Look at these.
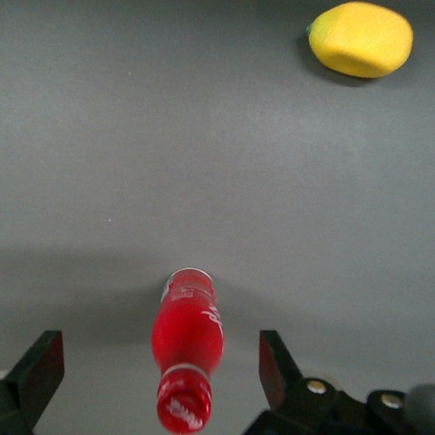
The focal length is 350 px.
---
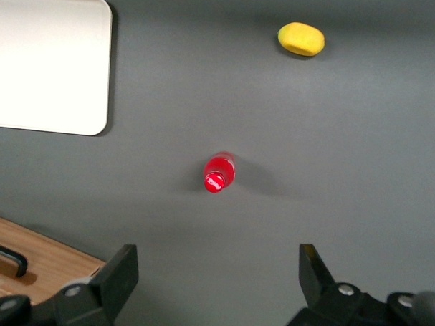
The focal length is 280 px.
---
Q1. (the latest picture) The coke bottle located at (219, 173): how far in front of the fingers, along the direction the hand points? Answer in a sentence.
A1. The forward distance from the fingertips along the gripper's axis to the coke bottle located at (219, 173) is 24.1 cm.

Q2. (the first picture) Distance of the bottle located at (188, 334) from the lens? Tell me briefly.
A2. The depth of the bottle located at (188, 334) is 21.7 cm.

